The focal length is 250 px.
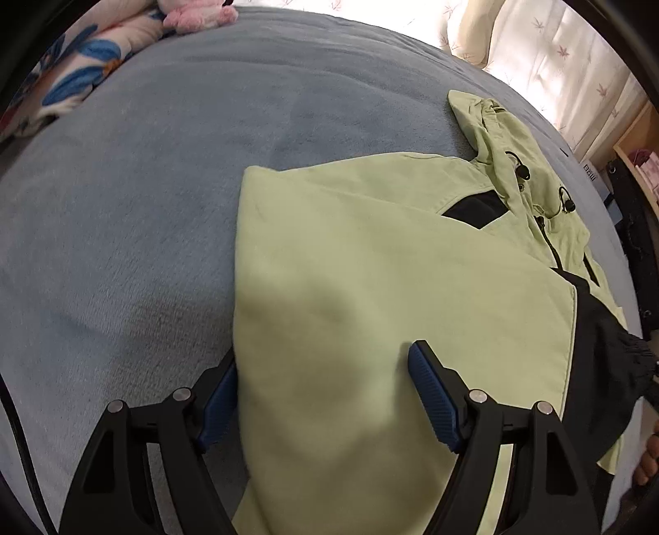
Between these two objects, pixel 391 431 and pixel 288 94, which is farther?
pixel 288 94

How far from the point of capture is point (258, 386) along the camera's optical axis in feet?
0.307

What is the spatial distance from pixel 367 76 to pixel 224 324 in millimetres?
327

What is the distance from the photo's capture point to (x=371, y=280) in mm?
121

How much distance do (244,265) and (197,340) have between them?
41 mm

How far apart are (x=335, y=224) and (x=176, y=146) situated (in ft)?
0.456

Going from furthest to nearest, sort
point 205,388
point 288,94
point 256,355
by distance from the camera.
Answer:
point 288,94
point 256,355
point 205,388

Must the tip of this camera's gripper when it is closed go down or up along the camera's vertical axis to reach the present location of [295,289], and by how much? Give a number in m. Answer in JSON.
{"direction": "up", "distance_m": 0.030}

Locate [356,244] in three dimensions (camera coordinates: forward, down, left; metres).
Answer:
(0.129, -0.018, -0.014)

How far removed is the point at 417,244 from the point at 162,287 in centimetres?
13.9

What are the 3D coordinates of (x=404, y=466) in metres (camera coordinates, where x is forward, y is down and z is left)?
(0.086, 0.082, -0.034)

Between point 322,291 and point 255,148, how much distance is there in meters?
0.120

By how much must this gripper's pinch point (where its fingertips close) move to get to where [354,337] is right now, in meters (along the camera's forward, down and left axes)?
(-0.025, -0.010, -0.011)

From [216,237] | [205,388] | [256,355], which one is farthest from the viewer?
[216,237]

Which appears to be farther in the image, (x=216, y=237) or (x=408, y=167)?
(x=408, y=167)

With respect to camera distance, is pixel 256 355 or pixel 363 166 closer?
pixel 256 355

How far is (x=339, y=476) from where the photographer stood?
8.3 cm

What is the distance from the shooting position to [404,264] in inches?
5.11

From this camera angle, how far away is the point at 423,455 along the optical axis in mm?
89

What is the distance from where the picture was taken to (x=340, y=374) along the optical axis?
0.100m

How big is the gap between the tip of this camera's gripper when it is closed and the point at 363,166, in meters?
0.120

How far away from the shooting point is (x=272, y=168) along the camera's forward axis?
155mm

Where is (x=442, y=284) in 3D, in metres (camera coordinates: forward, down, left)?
(0.129, 0.002, -0.062)

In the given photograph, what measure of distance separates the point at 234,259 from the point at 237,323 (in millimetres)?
37

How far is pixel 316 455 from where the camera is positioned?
3.40 inches

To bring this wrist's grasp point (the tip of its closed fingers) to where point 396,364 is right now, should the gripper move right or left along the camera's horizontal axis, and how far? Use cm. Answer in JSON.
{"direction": "right", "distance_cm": 3.0}

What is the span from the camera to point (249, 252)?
0.113 m
